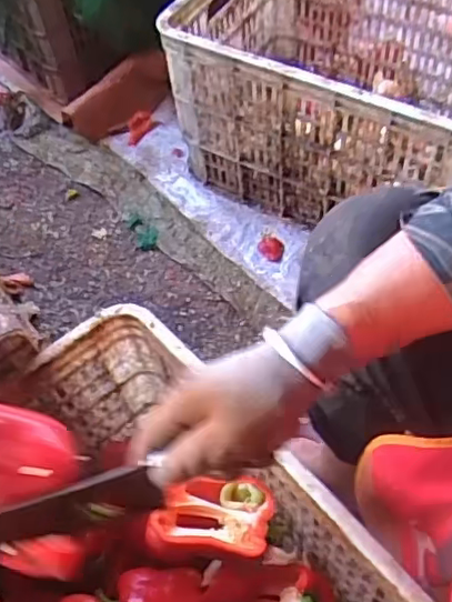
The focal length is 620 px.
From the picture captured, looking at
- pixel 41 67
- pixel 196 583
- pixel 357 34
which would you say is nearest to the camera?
pixel 196 583

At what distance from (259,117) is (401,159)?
22.8 cm

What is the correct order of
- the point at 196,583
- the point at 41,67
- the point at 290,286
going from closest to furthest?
the point at 196,583 < the point at 290,286 < the point at 41,67

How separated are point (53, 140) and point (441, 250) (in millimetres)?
1068

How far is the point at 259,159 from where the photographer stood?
1.042 m

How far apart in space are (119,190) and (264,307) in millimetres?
386

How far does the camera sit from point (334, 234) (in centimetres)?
46.8

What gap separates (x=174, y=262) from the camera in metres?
1.080

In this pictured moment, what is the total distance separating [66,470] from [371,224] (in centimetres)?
27.6

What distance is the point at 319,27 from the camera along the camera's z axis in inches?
47.59

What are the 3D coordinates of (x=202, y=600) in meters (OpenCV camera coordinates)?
(-0.025, 0.323, 0.641)

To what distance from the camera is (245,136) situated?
3.373 feet

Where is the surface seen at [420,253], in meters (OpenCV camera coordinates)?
(0.122, -0.028, 0.393)

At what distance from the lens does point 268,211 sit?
3.620ft

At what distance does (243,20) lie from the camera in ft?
3.831

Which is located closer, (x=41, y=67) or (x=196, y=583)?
(x=196, y=583)

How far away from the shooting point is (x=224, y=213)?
111.5 cm

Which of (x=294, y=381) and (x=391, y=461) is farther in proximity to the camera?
(x=391, y=461)

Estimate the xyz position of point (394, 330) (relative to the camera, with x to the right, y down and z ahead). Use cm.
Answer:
(10.9, 2.0, 40.1)

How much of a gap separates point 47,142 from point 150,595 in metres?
0.949

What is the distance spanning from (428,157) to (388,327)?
1.690ft

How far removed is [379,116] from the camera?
2.761 feet

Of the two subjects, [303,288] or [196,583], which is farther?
[196,583]
